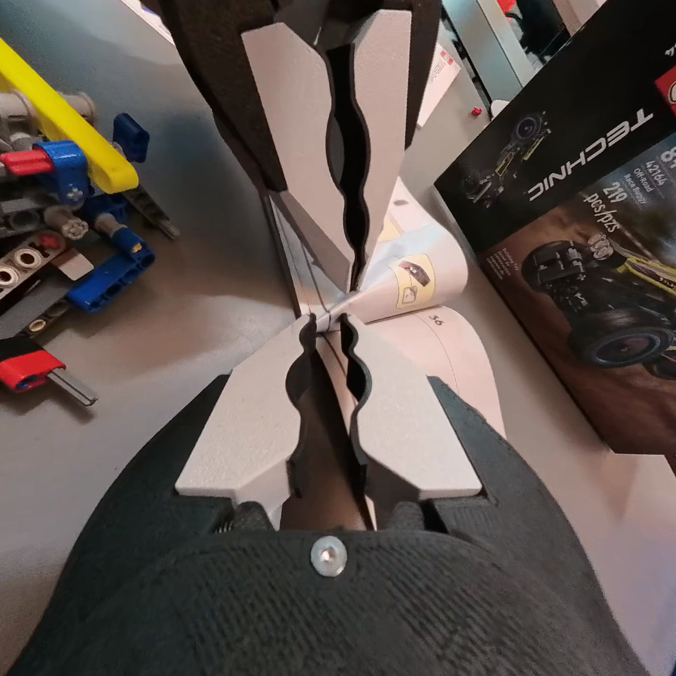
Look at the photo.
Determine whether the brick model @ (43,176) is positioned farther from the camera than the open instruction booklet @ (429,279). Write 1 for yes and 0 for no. 0
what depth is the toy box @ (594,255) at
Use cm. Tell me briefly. The depth of the toy box @ (594,255) is 19.2 cm.
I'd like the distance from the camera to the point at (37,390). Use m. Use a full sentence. The camera sees the point at (37,390) at a depth of 0.105 m.
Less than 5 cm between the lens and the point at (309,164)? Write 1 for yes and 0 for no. 0
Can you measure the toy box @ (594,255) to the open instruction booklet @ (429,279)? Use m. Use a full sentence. The actual distance between the toy box @ (594,255) and the open instruction booklet @ (429,279) is close to 0.103 m.
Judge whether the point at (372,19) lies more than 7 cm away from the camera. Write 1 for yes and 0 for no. 1
